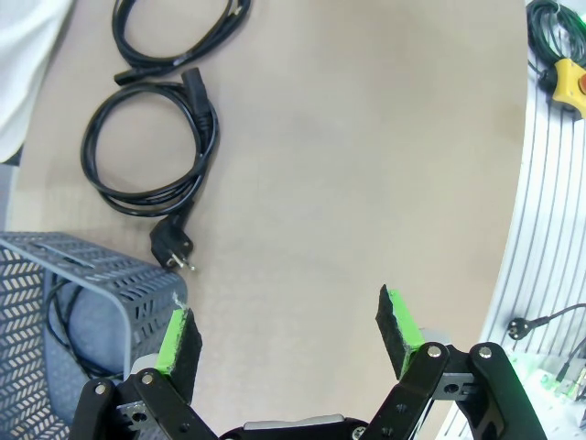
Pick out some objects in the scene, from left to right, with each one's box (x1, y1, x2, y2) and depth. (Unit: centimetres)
gray plastic basket: [0, 233, 187, 440]; 19.1 cm
black power cable: [45, 280, 123, 380]; 32.5 cm
black power cable: [81, 68, 219, 269]; 29.1 cm
black power cable: [112, 0, 251, 85]; 30.6 cm
black power cable: [507, 303, 586, 382]; 39.9 cm

